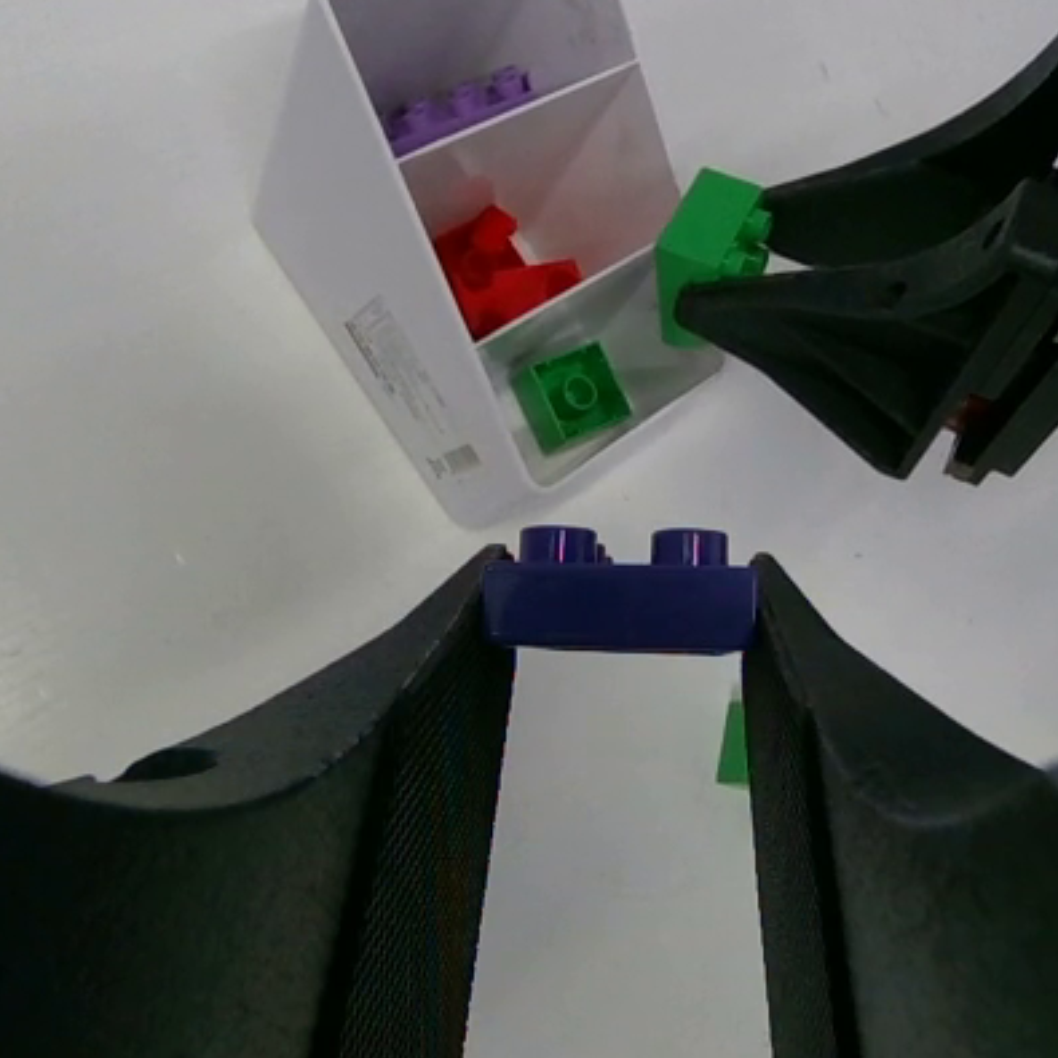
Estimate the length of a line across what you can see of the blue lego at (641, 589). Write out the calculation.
Real span ≈ 3.2 cm
Opposite edges: (483, 586), (756, 592)
Span in the image = √((756 - 483)² + (592 - 586)²) = 273 px
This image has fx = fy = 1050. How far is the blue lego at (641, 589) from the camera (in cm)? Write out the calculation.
Depth = focal length · real span / span in the image = 1050 · 3.2 / 273 = 12.3 cm
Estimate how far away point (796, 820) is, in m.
0.080
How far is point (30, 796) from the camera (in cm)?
4.1
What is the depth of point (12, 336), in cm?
32.4
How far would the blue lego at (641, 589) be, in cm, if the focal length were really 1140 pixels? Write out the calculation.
Depth = focal length · real span / span in the image = 1140 · 3.2 / 273 = 13.4 cm
